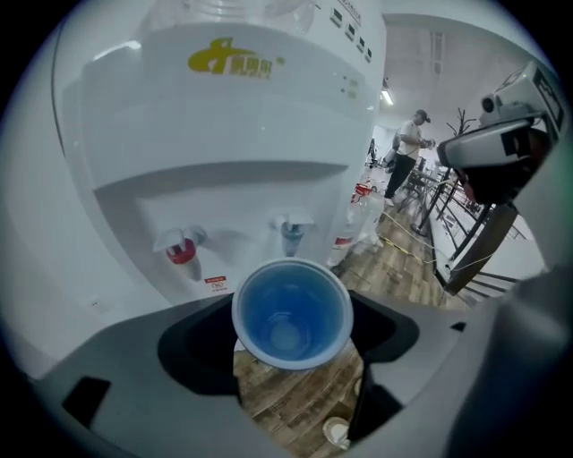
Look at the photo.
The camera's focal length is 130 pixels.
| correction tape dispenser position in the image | can't see any correction tape dispenser |
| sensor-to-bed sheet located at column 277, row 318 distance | not found |
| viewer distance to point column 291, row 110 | 8 centimeters |
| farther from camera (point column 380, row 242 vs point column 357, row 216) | point column 380, row 242 |
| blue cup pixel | column 291, row 313 |
